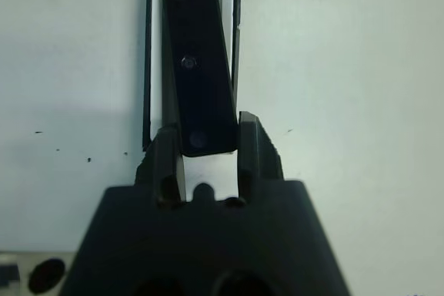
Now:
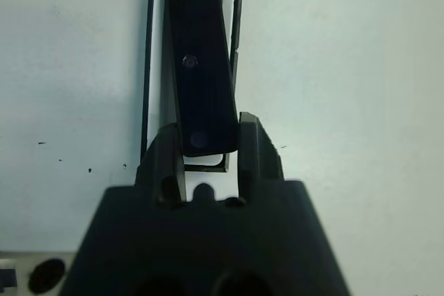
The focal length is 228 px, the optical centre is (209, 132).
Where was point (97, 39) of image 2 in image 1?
[95, 25]
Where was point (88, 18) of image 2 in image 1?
[86, 5]
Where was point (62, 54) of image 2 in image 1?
[60, 41]
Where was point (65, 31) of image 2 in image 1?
[63, 19]
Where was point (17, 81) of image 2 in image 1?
[14, 70]
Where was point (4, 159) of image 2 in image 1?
out of view
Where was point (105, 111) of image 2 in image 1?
[104, 98]
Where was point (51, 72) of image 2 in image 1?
[48, 59]
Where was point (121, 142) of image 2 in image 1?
[122, 130]
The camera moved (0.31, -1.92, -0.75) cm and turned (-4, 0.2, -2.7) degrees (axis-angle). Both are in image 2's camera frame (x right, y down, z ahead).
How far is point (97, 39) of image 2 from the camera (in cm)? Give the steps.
Match in image 1: (95, 25)
Lens distortion: small
With the camera's turn undone = (95, 25) rotated by (4, -0.2, 2.7) degrees = (95, -1)
Disparity in y = -1 - 39 = -40 px
Pixels from centre = -1 - 132 = -133 px
Depth = (focal length * move down - pixels from centre * move ahead) / disparity = (228 * (-1.92) - (-133) * (-0.75)) / (-40) = (-437.76 - 99.75) / (-40) = -537.51 / (-40) = 13.4 cm
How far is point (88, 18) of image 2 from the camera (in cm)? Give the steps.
Match in image 1: (86, 5)
Lens distortion: small
With the camera's turn undone = (86, 5) rotated by (4, -0.2, 2.7) degrees = (86, -23)
Disparity in y = -23 - 18 = -41 px
Pixels from centre = -23 - 132 = -155 px
Depth = (focal length * move down - pixels from centre * move ahead) / disparity = (228 * (-1.92) - (-155) * (-0.75)) / (-41) = (-437.76 - 116.25) / (-41) = -554.01 / (-41) = 13.5 cm
